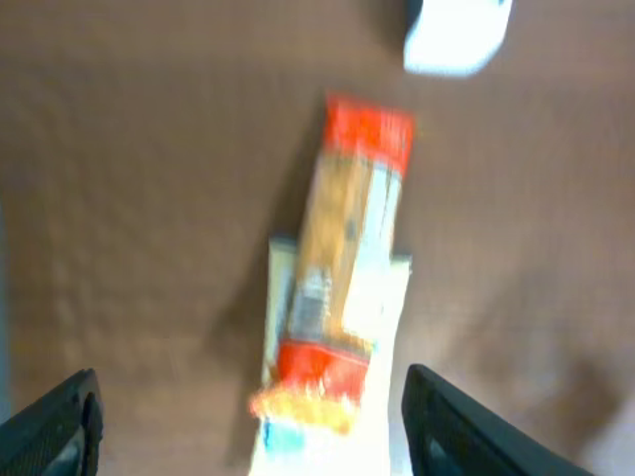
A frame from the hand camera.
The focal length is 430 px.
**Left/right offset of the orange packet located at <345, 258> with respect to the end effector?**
8.2 centimetres to the right

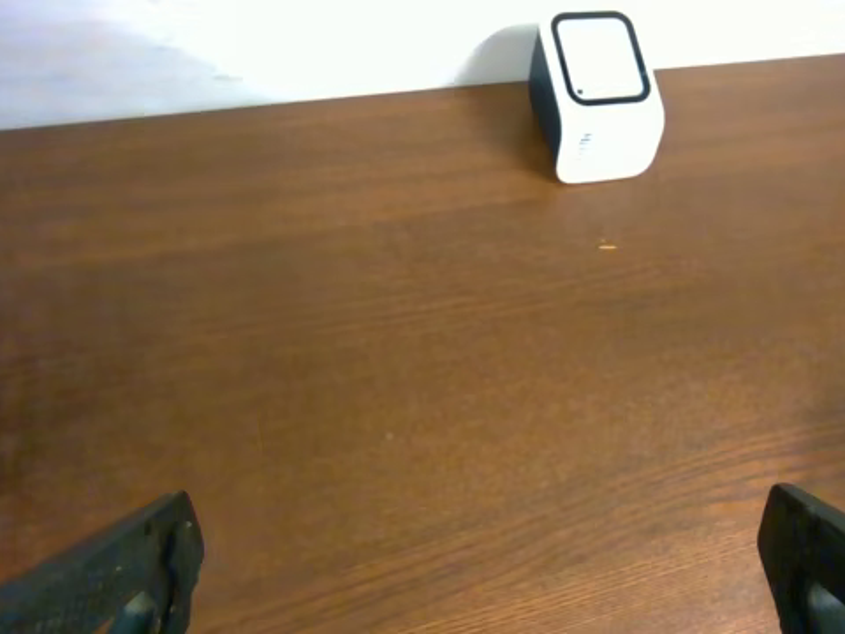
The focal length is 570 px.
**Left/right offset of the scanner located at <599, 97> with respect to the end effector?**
9.1 centimetres to the right

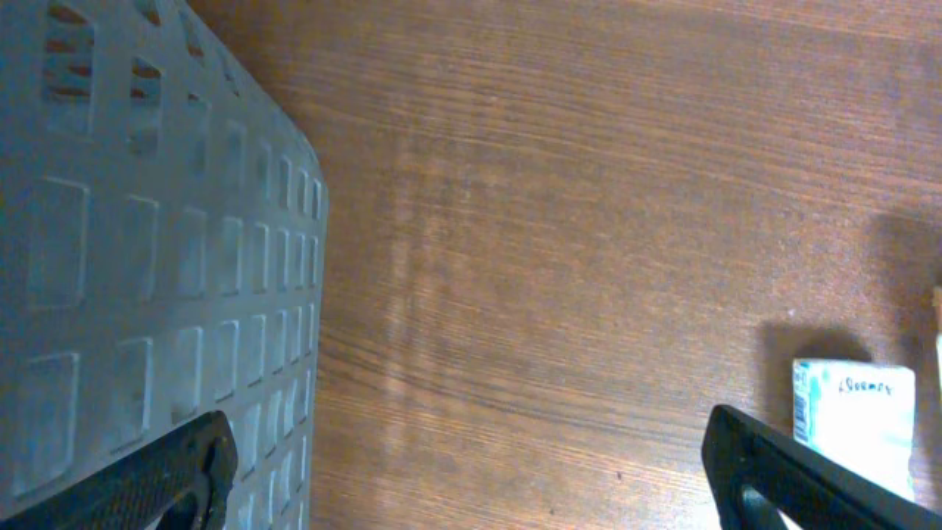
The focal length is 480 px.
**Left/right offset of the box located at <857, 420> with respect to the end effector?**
20.7 centimetres to the right

